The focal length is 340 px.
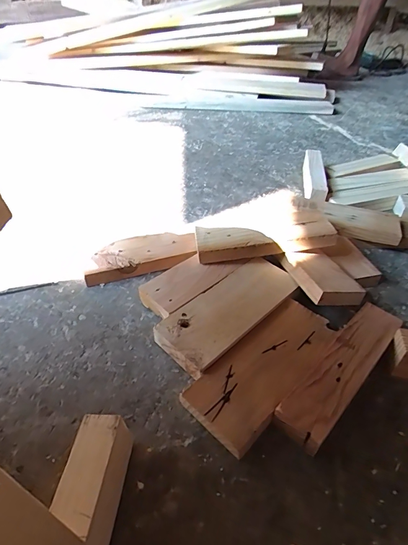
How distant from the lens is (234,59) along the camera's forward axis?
1.449 m

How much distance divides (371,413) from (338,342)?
80 millimetres

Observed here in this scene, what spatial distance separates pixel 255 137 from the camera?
102.8cm

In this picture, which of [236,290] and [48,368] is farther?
[236,290]

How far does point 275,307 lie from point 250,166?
51.8 centimetres

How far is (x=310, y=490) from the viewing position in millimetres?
312

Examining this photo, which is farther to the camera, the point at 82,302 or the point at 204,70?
the point at 204,70

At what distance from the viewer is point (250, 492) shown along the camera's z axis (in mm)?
309

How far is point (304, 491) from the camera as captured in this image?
311mm

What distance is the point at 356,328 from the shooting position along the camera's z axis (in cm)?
41.5

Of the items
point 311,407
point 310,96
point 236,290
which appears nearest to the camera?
point 311,407

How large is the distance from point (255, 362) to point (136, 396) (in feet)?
0.448

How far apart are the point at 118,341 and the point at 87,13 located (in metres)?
1.937

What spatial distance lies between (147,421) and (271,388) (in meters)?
0.133

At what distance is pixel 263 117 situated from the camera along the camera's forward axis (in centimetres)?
113.6

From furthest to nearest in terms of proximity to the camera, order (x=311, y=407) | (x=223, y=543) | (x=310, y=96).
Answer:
(x=310, y=96)
(x=311, y=407)
(x=223, y=543)

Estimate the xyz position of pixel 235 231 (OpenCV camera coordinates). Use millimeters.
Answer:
(48, -63, 523)

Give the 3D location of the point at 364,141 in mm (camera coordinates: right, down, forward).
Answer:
(474, -386, 1020)

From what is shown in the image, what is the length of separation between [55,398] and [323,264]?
0.389 meters

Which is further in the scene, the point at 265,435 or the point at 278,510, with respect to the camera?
the point at 265,435

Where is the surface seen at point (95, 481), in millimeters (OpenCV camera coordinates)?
(-83, 161, 265)

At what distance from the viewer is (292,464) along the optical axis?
1.074 ft

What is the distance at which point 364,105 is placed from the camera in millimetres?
1440
